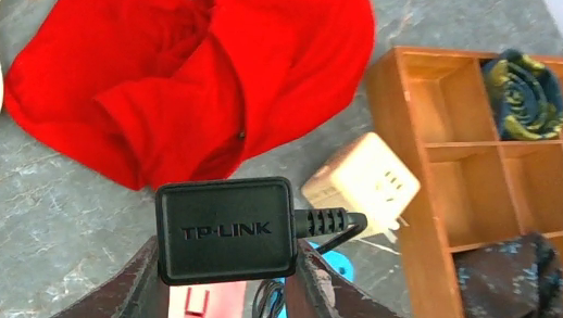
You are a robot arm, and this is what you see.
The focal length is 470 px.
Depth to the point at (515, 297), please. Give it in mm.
Roughly 350 millimeters from the viewpoint.
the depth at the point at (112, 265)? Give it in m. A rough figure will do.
Maybe 0.30 meters.
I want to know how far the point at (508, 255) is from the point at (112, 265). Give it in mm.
About 285 millimeters apart.
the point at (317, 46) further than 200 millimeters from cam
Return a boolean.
true
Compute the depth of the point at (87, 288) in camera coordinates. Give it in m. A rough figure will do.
I'd estimate 0.29 meters.
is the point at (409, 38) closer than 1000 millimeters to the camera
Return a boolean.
true
